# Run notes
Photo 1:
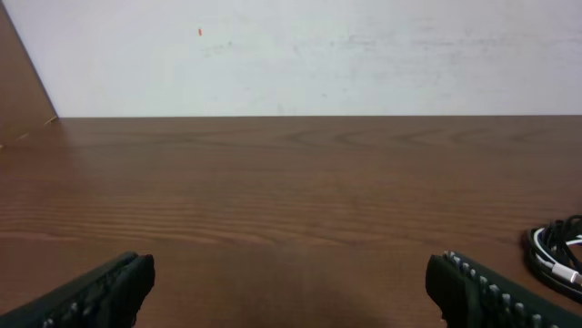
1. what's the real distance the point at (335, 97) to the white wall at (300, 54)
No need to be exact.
~106 mm.
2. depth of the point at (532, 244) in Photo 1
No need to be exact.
~289 mm.
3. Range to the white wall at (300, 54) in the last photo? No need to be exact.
~553 mm.
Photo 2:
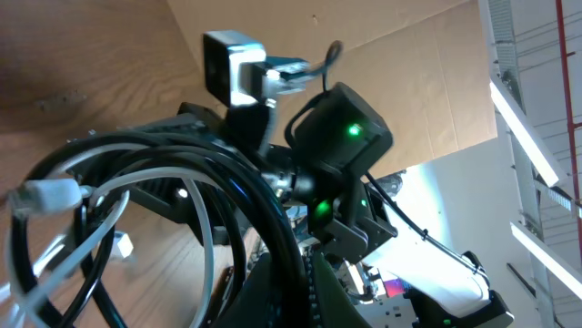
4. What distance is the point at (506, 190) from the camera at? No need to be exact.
~3541 mm.
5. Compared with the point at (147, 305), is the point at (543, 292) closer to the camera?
No.
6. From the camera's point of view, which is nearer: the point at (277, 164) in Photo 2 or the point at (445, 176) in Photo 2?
The point at (277, 164) in Photo 2.
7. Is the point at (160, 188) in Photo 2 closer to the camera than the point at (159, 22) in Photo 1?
Yes.
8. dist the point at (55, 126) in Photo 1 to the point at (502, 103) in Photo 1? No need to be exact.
~914 mm.
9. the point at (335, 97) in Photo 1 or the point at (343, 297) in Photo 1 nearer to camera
The point at (343, 297) in Photo 1.
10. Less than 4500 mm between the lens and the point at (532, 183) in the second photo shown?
Yes.
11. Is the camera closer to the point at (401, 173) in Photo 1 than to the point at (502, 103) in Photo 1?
Yes.
